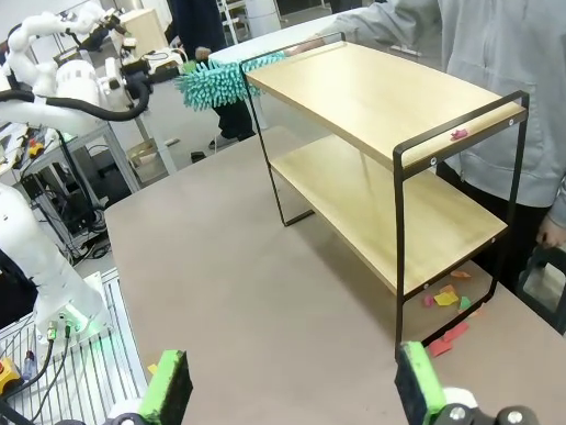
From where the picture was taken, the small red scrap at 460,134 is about thirty-six centimetres away.
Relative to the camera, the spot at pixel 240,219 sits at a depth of ninety centimetres.
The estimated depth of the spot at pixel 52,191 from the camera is two hundred forty-seven centimetres.
